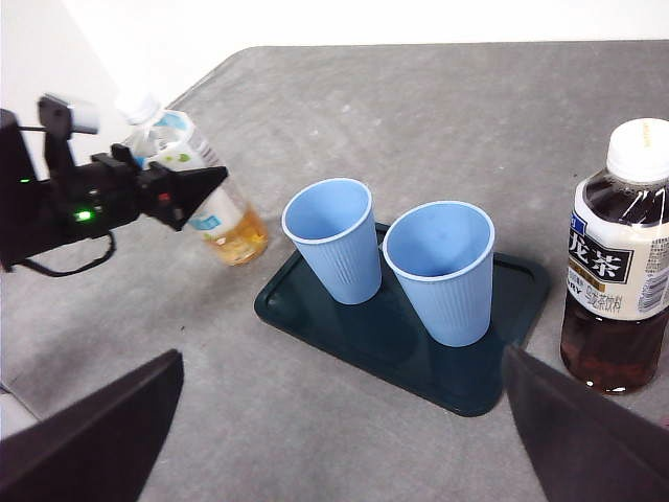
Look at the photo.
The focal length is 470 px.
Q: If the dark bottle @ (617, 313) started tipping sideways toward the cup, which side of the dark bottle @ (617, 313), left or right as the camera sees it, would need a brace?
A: left
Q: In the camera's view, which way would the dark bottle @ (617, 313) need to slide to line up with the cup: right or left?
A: left
